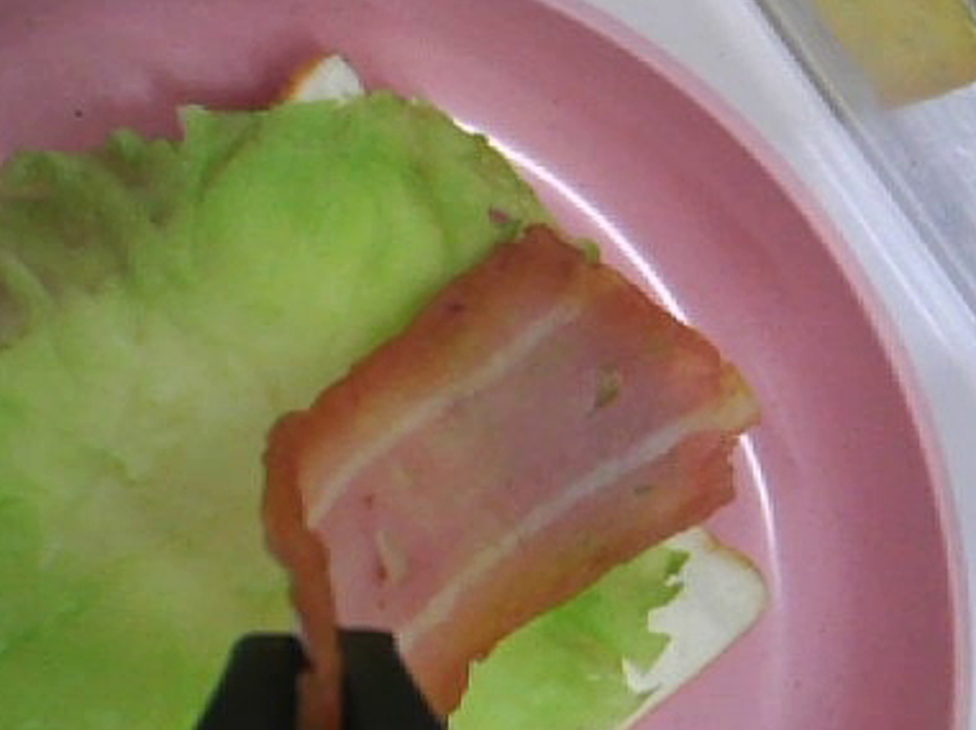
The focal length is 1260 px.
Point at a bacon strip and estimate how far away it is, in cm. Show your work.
Pixel: (546, 423)
Opposite edges: (388, 343), (575, 591)
Span in the image = sqrt((575 - 388)**2 + (591 - 343)**2) = 311 px
Actual span ~ 4.4 cm
Distance = focal length * actual span / span in the image = 1260 * 4.4 / 311 = 17.8 cm
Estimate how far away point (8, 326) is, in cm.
17.2
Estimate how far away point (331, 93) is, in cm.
18.6
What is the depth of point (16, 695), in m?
0.168
